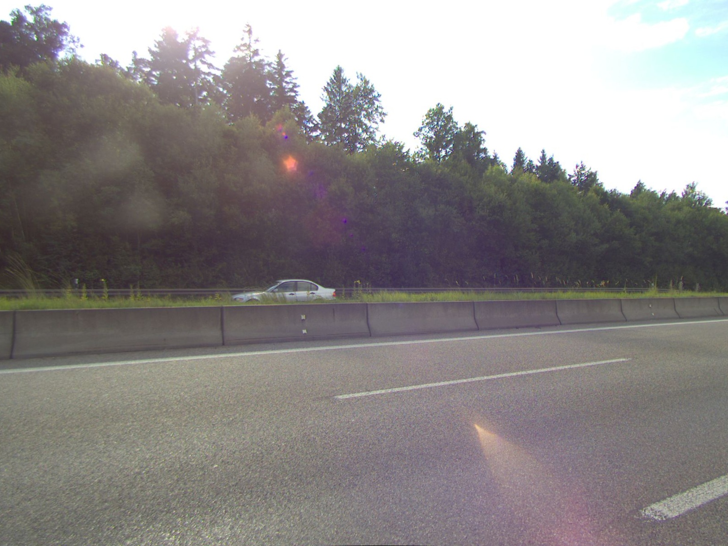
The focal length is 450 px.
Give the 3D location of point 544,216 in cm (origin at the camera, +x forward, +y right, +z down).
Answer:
(4591, 1877, -565)

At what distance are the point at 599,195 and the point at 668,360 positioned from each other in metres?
51.4

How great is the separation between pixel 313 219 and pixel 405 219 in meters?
7.63

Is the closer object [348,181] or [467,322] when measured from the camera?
[467,322]

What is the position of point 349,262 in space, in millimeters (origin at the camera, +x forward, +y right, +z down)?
(36258, -1191, -833)

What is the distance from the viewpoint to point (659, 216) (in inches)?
2036

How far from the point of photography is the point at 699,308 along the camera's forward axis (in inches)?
730

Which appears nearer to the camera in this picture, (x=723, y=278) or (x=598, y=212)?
(x=598, y=212)

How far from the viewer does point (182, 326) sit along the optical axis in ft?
30.9

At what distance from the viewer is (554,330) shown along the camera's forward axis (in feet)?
39.9

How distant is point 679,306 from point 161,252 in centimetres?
2943

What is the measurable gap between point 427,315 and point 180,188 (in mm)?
21688

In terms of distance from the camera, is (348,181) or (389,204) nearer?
(348,181)

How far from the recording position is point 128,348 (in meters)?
8.72

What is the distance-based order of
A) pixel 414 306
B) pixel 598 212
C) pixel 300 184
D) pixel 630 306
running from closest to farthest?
1. pixel 414 306
2. pixel 630 306
3. pixel 300 184
4. pixel 598 212

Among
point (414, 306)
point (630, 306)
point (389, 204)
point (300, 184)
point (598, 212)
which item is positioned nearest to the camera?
point (414, 306)

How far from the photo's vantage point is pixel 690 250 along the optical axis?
5663cm

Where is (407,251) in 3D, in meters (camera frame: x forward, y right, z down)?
(36.70, 3.57, -1.69)

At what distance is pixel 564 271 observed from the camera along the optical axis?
152ft

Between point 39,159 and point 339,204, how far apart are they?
18129mm

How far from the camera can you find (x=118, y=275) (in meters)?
27.3

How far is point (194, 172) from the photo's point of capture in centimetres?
2903

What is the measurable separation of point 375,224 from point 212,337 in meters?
28.8
